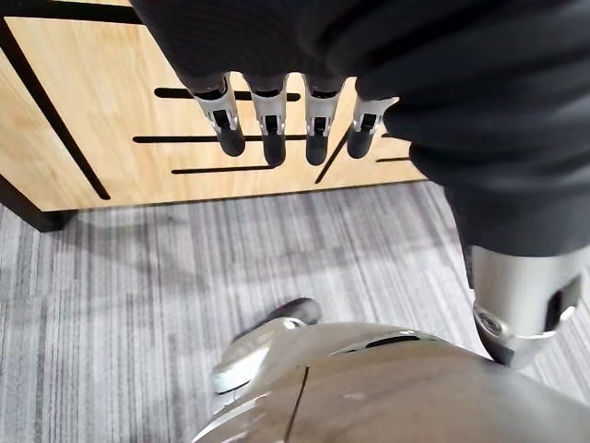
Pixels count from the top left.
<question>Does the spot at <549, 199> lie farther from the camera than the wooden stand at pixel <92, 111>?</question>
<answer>No</answer>
